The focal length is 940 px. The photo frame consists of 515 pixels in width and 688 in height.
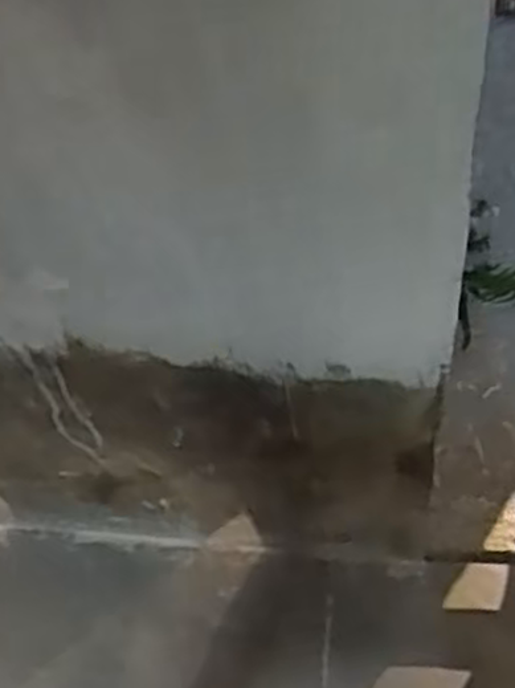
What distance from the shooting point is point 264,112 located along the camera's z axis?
0.455m

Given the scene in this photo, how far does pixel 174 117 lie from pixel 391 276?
17.8 cm

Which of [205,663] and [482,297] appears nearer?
[205,663]

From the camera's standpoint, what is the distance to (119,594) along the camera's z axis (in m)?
1.053

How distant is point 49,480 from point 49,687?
0.224m

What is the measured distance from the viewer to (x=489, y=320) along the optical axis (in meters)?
1.165

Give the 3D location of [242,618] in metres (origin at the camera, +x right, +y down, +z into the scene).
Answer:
(-0.014, 0.282, 1.018)

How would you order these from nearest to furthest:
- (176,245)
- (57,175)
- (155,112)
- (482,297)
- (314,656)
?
1. (155,112)
2. (57,175)
3. (176,245)
4. (314,656)
5. (482,297)

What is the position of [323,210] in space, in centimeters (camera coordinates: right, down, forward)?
(3.7, -7.5, 51.8)

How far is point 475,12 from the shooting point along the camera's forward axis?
1.290 ft

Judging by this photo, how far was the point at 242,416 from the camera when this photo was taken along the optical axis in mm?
781

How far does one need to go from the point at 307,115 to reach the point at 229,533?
685 millimetres

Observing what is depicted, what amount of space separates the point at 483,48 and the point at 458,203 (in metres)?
0.106

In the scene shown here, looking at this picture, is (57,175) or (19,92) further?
(57,175)

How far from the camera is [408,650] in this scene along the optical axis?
97.8cm

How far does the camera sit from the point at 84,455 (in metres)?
0.890

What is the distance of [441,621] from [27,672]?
0.428m

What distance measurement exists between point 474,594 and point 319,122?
0.682 meters

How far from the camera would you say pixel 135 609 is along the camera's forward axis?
1043mm

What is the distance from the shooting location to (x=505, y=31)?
143.3 centimetres

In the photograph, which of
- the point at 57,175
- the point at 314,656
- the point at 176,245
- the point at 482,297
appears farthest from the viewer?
the point at 482,297

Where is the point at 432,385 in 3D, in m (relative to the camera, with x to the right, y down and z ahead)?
(0.128, 0.029, 0.687)

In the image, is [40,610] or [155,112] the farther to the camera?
[40,610]
